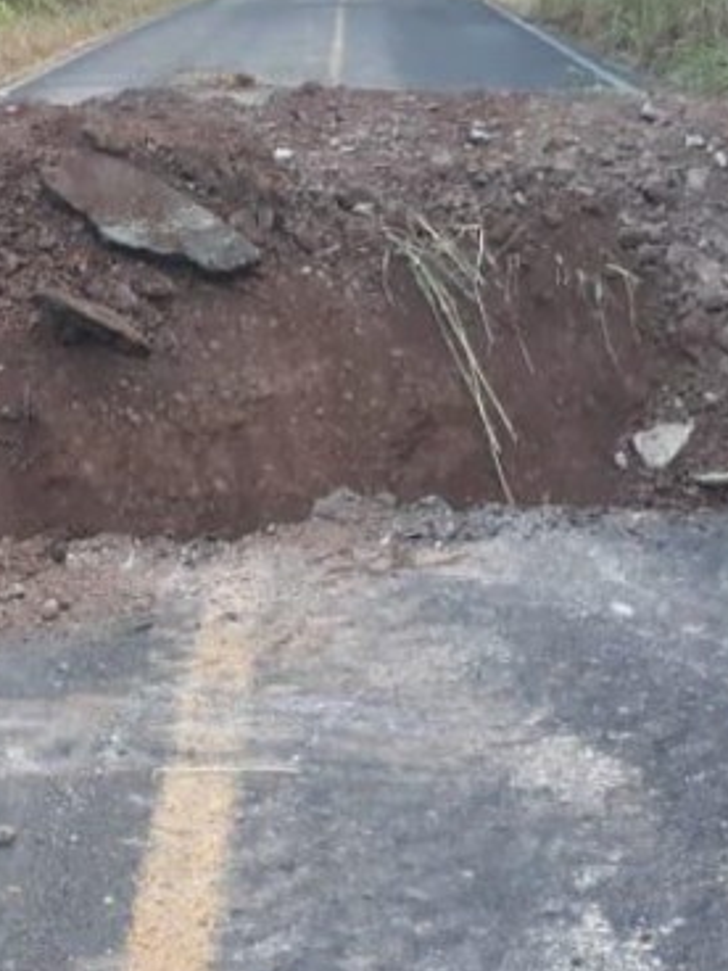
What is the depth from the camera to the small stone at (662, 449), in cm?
548.0
